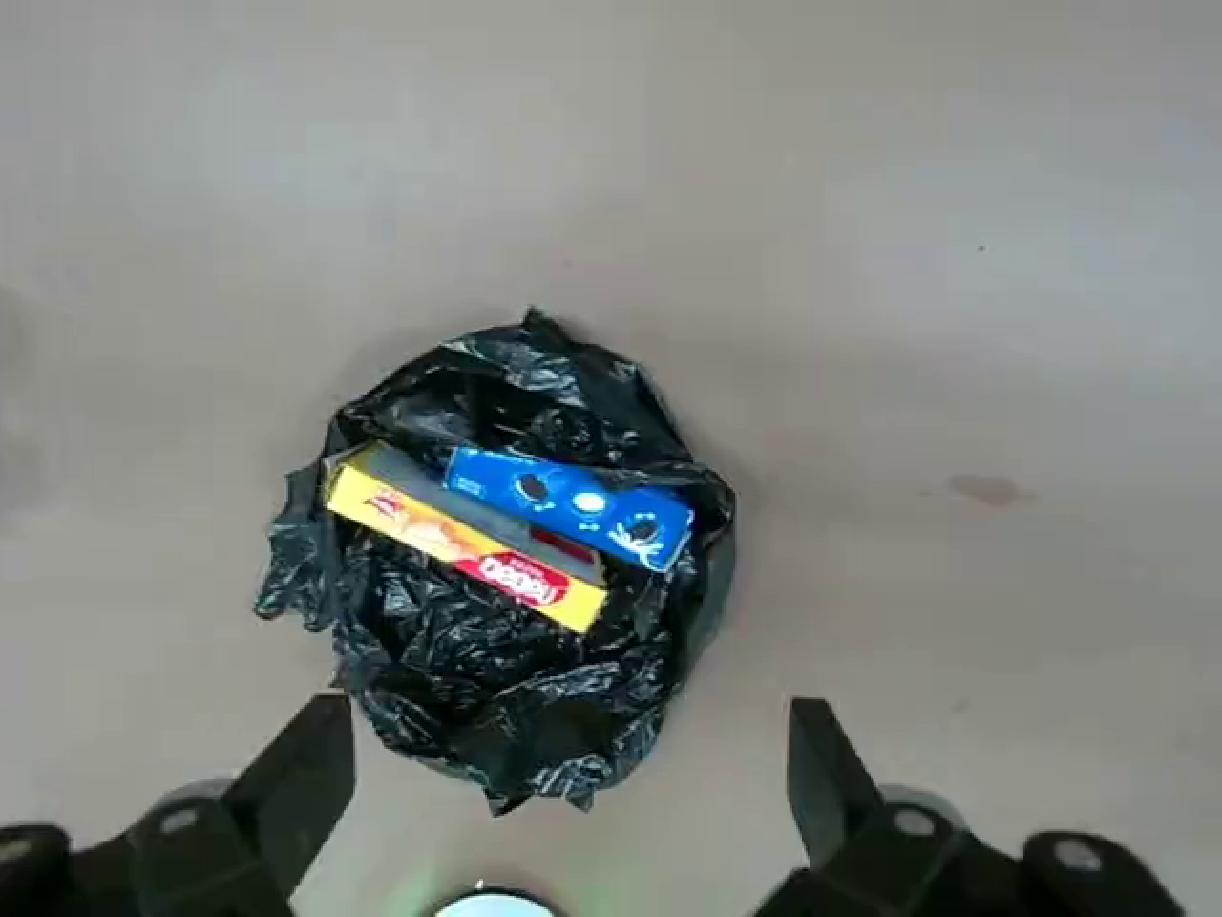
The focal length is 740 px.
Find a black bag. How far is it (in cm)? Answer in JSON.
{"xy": [501, 700], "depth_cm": 61.8}
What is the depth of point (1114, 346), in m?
0.58
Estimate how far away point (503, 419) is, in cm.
48.3
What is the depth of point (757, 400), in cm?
57.8
